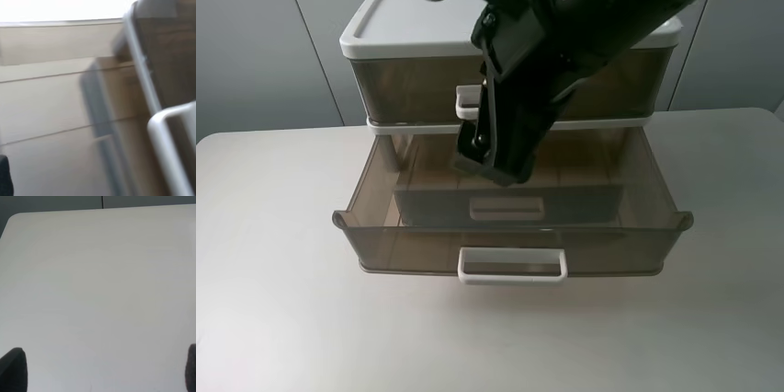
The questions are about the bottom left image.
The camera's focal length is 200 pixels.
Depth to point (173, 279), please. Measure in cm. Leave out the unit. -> 45.7
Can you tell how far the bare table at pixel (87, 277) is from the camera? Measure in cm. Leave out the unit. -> 47.6
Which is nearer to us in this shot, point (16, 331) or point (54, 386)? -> point (54, 386)
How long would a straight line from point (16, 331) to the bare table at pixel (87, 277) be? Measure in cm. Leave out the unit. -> 19.2
